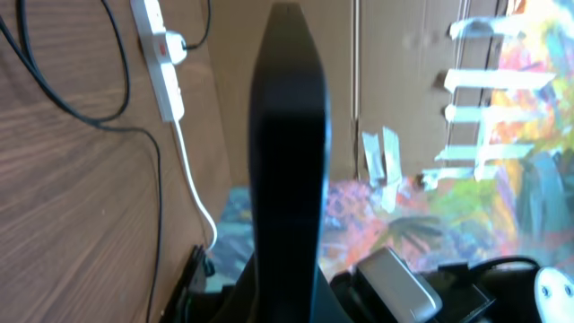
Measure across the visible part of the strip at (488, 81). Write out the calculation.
Physical size ≈ 32.8 cm
Endpoints: (445, 81), (550, 81)
Size in pixels = 550 − 445 = 105 px
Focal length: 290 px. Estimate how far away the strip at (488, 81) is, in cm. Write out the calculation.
Depth = focal length × physical size / size in pixels = 290 × 32.8 / 105 = 90.6 cm
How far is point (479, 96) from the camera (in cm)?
91.7
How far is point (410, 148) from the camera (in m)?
0.987
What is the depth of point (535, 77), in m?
0.892
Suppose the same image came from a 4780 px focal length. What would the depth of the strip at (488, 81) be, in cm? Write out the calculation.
Depth = focal length × physical size / size in pixels = 4780 × 32.8 / 105 = 1493.2 cm
